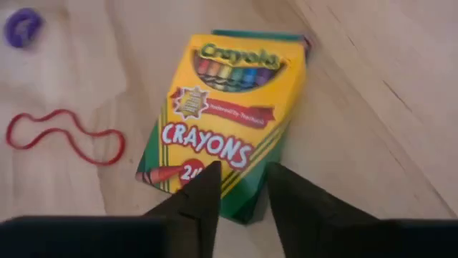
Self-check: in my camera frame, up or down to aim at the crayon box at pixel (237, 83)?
up

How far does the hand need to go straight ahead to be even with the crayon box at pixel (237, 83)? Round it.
6 cm

